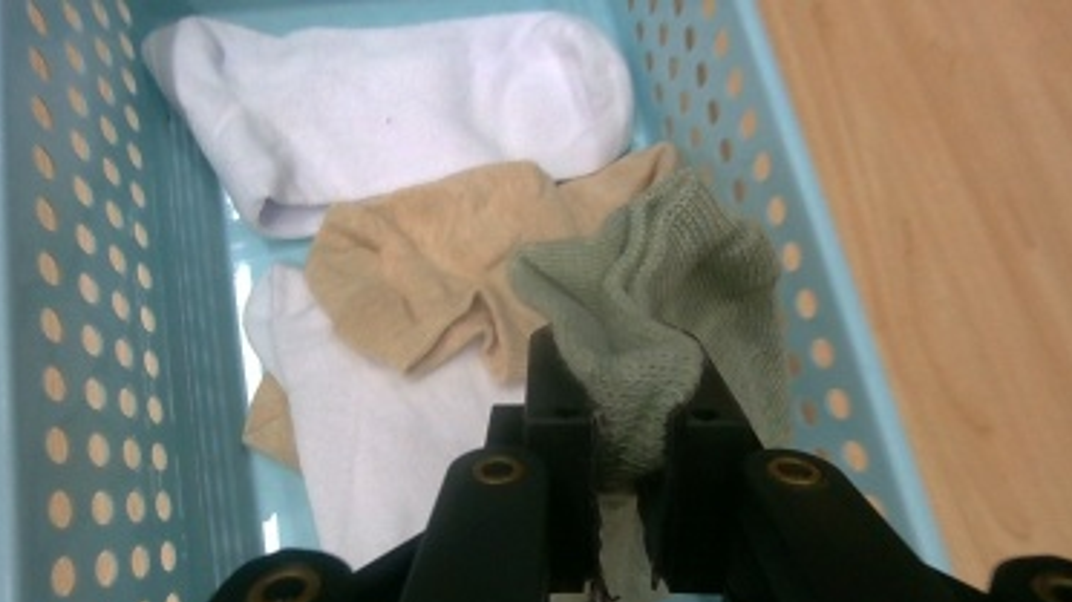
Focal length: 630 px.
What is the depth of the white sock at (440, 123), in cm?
23.9
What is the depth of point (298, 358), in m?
0.21
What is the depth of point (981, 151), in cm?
29.4
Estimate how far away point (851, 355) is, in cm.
16.8
